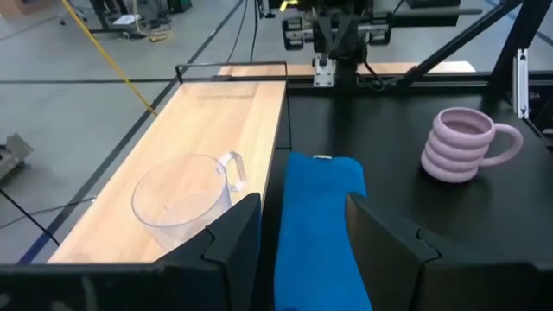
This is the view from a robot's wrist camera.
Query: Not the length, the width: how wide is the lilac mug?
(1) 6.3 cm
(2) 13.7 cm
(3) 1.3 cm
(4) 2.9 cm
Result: 2
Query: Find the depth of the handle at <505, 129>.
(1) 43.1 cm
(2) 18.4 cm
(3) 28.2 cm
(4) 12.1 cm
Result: 1
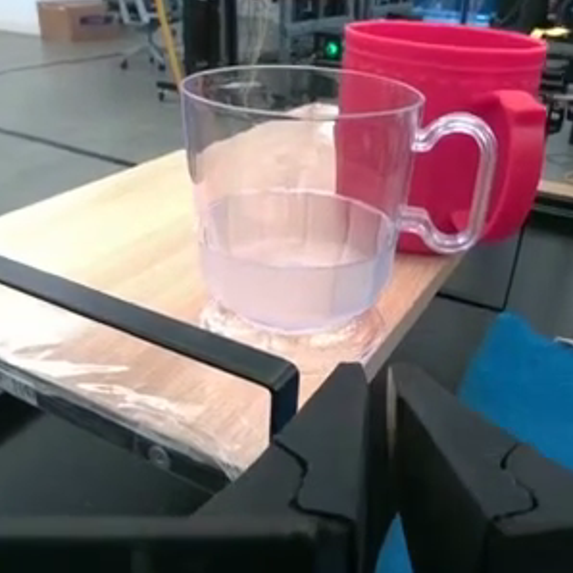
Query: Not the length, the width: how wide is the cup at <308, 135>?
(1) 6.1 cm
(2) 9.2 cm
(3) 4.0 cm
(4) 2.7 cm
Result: 2
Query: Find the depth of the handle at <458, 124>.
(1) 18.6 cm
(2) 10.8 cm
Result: 1
